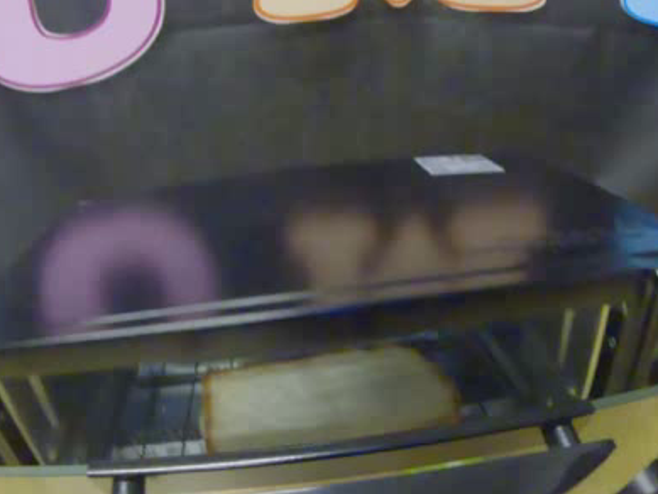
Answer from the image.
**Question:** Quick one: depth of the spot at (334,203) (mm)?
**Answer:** ~267 mm

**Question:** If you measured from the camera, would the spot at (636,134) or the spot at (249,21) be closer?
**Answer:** the spot at (249,21)

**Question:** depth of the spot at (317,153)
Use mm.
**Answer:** ~647 mm

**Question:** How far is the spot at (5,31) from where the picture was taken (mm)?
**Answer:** ~531 mm

